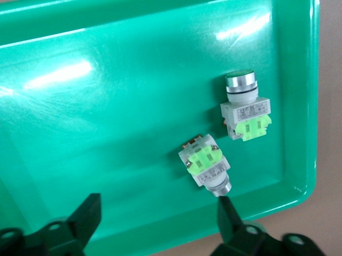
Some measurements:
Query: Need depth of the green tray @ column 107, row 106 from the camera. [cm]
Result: 19.3 cm
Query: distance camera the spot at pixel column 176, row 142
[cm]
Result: 21.7 cm
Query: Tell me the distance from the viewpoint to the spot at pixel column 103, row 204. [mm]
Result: 223 mm
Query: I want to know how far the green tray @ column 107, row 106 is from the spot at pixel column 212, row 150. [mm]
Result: 107 mm
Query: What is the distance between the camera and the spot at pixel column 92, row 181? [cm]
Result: 21.2 cm
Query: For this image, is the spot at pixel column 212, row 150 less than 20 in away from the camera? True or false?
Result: true
